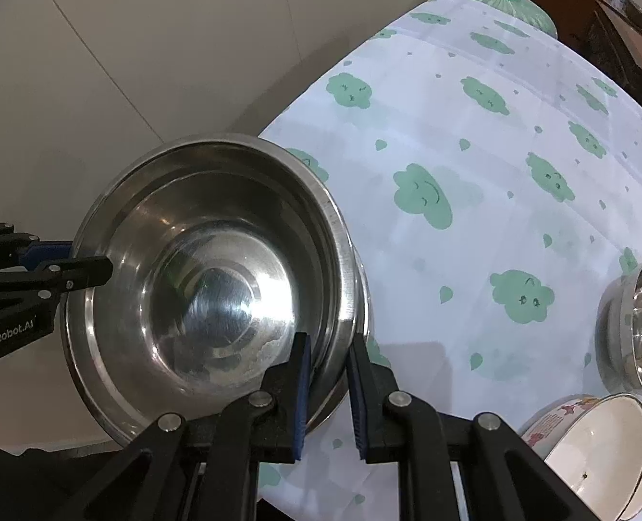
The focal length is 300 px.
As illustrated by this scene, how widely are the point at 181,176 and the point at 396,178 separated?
0.176 m

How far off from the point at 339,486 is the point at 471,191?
268 mm

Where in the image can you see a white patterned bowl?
(585,443)

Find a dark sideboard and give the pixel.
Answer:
(609,17)

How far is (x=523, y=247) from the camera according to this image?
0.214m

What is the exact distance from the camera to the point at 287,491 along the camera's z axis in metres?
0.173

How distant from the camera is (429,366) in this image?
199 millimetres

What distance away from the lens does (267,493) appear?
0.173m

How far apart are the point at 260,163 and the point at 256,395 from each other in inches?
4.58

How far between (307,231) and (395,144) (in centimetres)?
16.2

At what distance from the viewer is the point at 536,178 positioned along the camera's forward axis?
22.9 cm

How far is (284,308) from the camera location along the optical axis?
0.174m

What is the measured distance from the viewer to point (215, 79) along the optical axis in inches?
17.53

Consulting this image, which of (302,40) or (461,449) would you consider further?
(302,40)

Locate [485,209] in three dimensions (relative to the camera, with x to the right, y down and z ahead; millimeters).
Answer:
(145, -46, 229)

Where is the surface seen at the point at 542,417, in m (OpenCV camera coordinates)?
(0.183, 0.129, 0.167)

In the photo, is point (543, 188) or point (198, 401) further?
point (543, 188)

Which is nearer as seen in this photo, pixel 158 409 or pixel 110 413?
pixel 110 413

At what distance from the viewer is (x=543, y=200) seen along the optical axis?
0.222 meters
